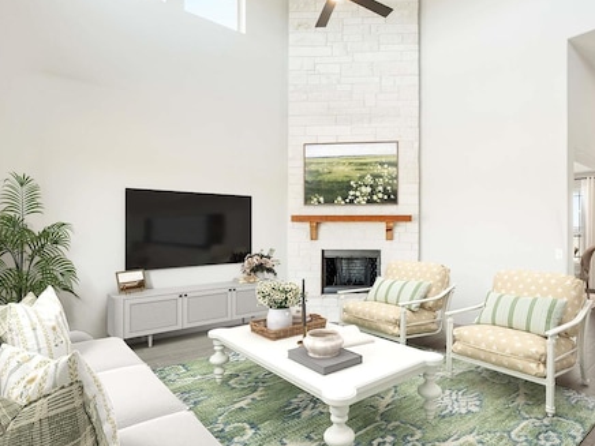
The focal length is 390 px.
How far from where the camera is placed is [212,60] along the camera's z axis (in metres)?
5.17

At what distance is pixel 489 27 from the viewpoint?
15.1 ft

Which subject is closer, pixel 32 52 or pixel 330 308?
pixel 32 52

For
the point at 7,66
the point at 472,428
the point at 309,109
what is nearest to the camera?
the point at 472,428

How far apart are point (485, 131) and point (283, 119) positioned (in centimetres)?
275

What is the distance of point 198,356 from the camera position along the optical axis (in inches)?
155

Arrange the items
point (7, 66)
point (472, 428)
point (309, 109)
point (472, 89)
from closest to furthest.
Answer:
point (472, 428), point (7, 66), point (472, 89), point (309, 109)

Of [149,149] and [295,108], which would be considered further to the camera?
[295,108]

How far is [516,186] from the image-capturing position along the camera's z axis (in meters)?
4.23

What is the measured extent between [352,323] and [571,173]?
2802 mm

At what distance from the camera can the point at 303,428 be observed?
7.90 feet

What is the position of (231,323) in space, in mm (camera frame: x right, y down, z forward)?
(-799, 1265, 5037)

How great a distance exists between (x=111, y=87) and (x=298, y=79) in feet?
7.84

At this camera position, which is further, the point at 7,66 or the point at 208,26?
the point at 208,26

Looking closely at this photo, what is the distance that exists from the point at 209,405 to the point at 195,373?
72cm

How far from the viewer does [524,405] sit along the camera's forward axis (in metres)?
2.54

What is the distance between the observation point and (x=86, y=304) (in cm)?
432

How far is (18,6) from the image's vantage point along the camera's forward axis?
407 centimetres

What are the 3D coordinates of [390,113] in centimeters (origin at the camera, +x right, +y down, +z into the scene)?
(132, -152, 536)

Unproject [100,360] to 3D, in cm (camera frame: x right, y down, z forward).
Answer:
(-121, 86, 260)

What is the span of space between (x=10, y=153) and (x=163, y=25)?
2.16 metres

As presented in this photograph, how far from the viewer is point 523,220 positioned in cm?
416

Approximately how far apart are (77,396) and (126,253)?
3754mm
